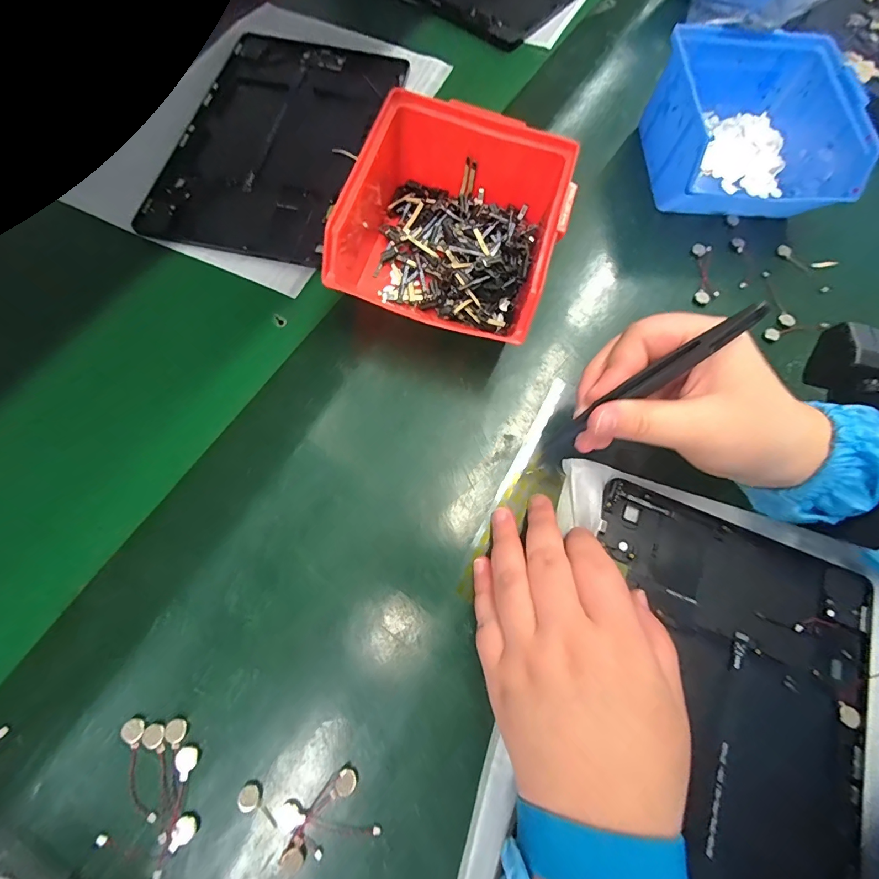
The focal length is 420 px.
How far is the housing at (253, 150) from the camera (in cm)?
34.2
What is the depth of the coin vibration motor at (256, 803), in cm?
19.6
